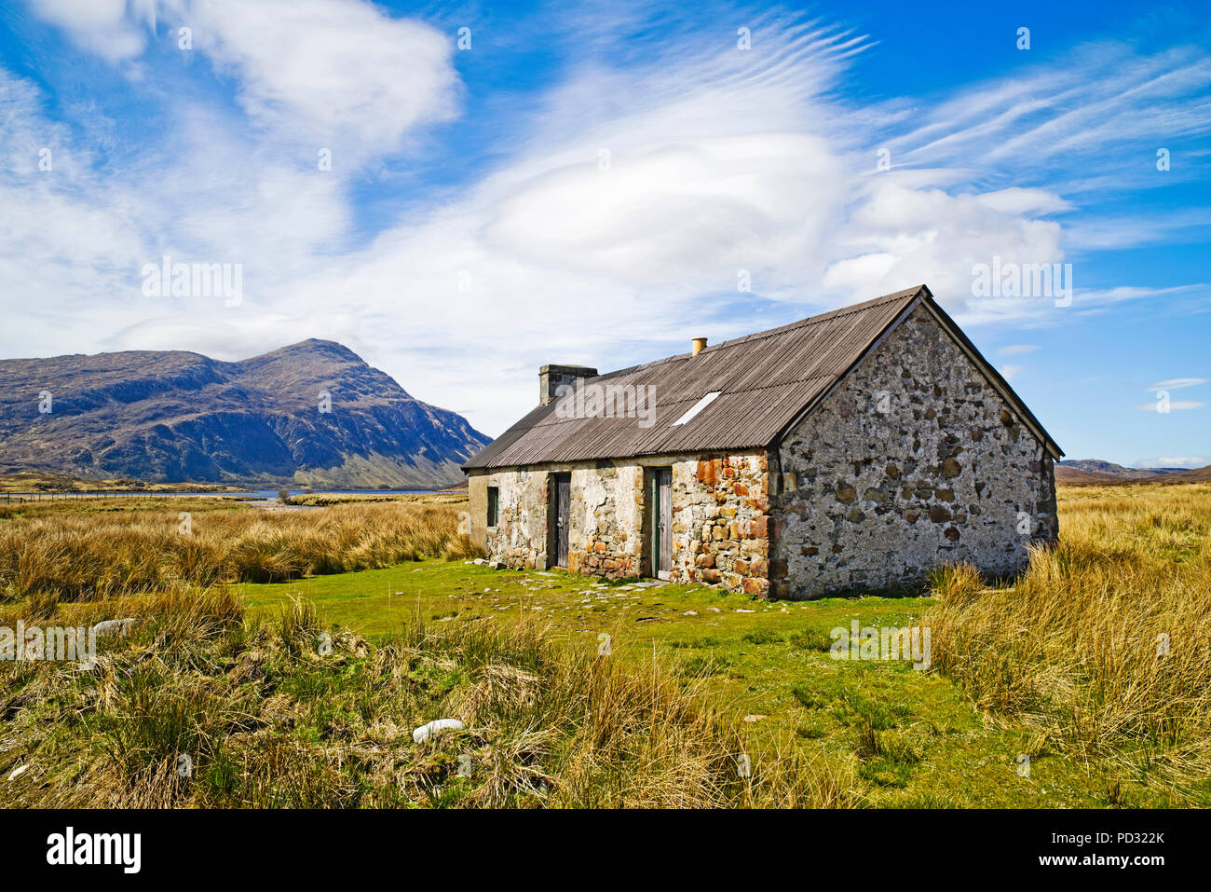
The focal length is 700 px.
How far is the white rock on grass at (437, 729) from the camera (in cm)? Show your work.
Edge pixels: (412, 738), (462, 722)
Physical size ≈ 36.1 cm
Size in the image = √((462 - 412)² + (738 - 722)²) = 52 px
Depth = focal length × physical size / size in the image = 700 × 36.1 / 52 = 486.0 cm
